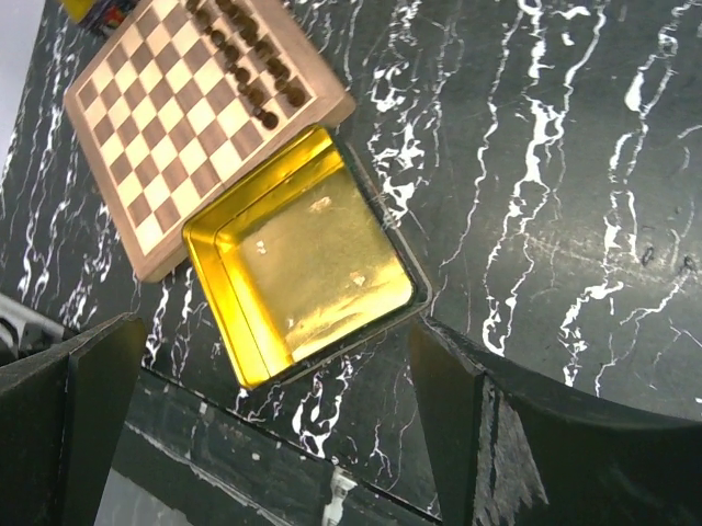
Can you see if the board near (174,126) is left of the fingertips? (Y/N) -> Y
How far do the fingertips need to slide left or right to match up with the gold tin near (314,279)? -> right 2.6 cm
Give me the range from the camera to the board. -> 50.3 cm
